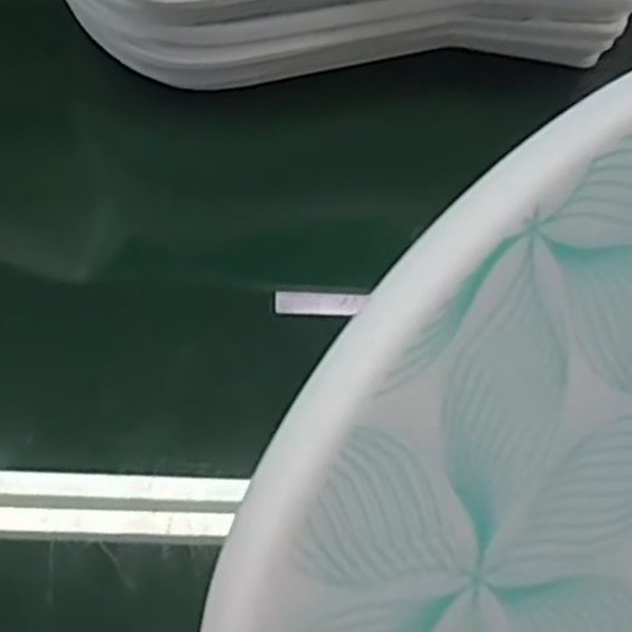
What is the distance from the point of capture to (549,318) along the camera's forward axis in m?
0.087

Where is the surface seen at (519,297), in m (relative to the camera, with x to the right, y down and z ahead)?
(0.020, -0.002, 0.085)

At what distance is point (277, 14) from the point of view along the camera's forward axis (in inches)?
12.97

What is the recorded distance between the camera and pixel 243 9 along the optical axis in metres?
0.320

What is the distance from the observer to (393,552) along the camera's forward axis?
86mm

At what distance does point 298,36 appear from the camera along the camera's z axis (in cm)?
35.0

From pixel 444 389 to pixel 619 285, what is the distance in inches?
0.87

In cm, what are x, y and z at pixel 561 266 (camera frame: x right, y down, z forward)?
(2.5, -0.5, 8.5)

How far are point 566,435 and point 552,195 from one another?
2.6 cm

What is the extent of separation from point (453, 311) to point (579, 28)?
31.8 cm

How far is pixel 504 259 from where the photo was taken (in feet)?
0.272

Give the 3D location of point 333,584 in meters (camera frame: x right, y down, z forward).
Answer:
(0.002, 0.025, 0.084)

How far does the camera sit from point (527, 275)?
84 millimetres

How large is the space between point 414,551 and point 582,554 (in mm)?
22

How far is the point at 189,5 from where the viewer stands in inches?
11.94

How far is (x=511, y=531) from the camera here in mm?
92

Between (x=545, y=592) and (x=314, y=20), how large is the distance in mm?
289
